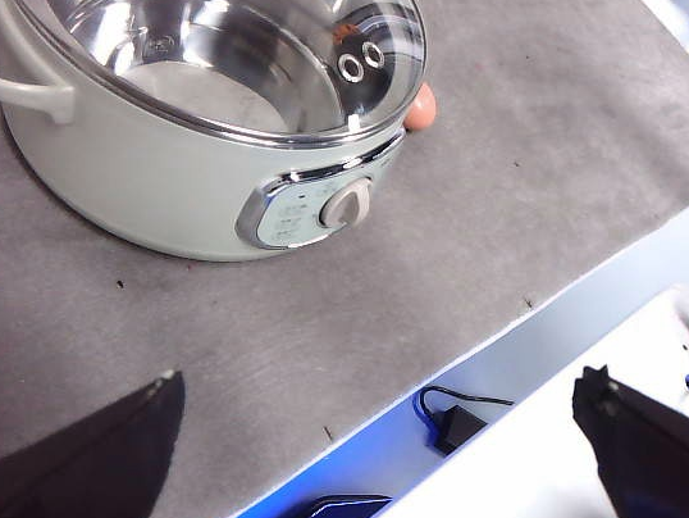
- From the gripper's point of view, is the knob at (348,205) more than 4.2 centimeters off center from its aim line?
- No.
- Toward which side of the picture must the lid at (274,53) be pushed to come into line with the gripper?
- Right.
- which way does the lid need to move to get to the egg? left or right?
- Right.
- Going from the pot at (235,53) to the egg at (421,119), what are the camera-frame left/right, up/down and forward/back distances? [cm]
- 15.3 centimeters right, 3.0 centimeters down, 8.4 centimeters forward.
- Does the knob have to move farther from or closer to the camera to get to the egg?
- Farther.
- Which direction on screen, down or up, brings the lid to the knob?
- Down.
